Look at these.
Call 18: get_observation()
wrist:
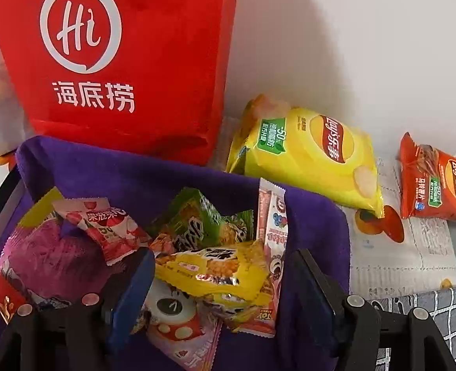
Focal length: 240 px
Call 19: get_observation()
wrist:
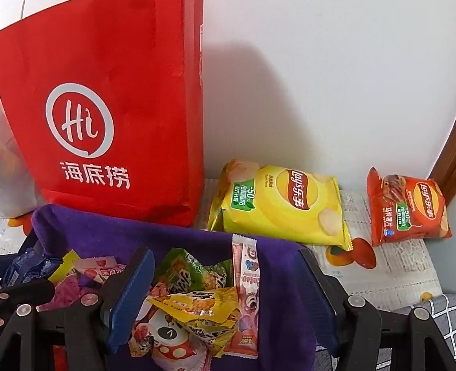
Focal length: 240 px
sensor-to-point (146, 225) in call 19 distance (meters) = 0.258
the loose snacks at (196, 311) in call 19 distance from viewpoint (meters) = 0.152
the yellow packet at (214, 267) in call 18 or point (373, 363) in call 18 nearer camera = point (373, 363) in call 18
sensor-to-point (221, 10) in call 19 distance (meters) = 0.237
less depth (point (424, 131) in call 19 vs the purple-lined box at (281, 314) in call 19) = purple-lined box at (281, 314) in call 19
